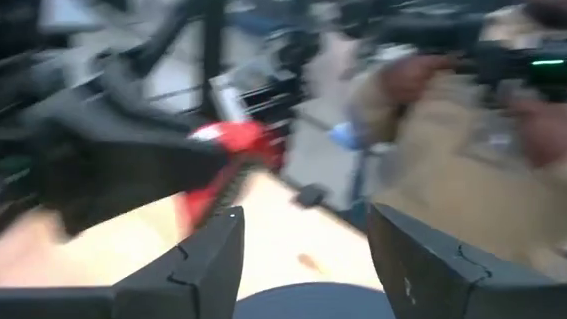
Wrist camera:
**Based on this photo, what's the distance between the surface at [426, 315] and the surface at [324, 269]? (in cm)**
29 centimeters

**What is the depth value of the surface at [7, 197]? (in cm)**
Maybe 11 centimeters.

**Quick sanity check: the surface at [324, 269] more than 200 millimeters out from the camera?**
Yes

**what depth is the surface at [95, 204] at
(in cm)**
Approximately 14 centimeters.

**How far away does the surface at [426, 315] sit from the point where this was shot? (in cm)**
Roughly 7 centimeters.

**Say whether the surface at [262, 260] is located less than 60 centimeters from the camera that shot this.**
Yes

